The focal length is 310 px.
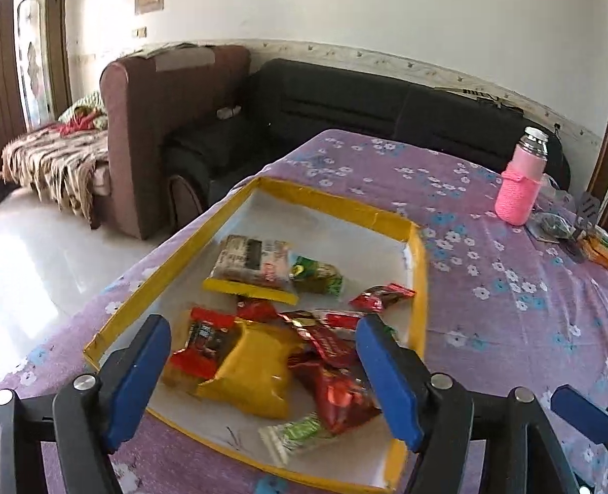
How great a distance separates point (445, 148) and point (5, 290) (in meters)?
2.384

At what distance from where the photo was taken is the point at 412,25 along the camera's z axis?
133.3 centimetres

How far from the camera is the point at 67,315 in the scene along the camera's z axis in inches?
41.24

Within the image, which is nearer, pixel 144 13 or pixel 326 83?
pixel 326 83

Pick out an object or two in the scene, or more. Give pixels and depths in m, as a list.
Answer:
- yellow tray (420, 279): 0.305 m
- snacks (278, 340): 0.235 m

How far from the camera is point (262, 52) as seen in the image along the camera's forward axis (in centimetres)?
166.6

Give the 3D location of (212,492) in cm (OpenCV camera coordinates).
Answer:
(-5.2, 16.0, 14.9)

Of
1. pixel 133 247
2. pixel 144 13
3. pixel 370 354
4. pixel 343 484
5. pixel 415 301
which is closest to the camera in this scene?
pixel 370 354

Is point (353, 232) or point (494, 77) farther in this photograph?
point (494, 77)

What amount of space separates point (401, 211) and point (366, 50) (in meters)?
1.501

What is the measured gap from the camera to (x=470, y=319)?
0.315 metres

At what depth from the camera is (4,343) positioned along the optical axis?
2.741 ft

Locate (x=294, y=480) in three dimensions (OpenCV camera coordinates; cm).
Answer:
(-0.1, 14.4, 15.4)

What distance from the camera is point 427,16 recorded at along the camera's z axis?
4.176ft

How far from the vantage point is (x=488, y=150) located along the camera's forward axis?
1.345 meters

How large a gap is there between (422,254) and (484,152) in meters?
1.390

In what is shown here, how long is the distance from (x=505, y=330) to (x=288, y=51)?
6.081 ft

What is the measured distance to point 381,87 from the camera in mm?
1426
